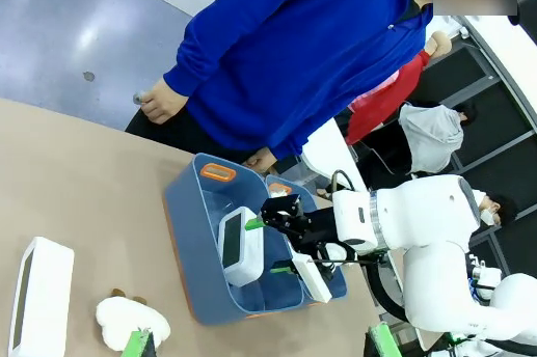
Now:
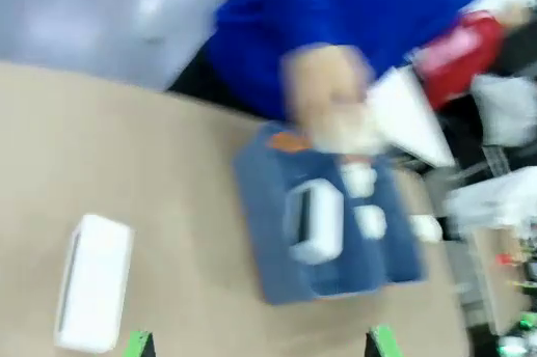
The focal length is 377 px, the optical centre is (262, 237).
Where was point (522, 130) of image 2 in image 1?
[442, 156]
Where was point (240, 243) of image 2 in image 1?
[173, 267]
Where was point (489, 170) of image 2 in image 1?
hidden
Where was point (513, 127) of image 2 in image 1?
[434, 153]
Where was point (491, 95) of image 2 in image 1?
[414, 123]
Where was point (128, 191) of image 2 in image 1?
[69, 217]
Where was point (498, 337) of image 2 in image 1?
[424, 353]
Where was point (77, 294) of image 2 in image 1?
[31, 311]
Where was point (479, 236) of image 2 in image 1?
[399, 256]
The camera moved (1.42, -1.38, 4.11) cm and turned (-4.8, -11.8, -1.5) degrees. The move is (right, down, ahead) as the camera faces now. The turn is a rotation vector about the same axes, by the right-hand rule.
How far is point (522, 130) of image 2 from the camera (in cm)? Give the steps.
In image 1: (442, 156)
Lens distortion: too large to triangulate
Depth ≈ 254.6 cm
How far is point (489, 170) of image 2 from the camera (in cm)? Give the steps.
In image 1: hidden, so can't triangulate
Depth ≈ 397.2 cm
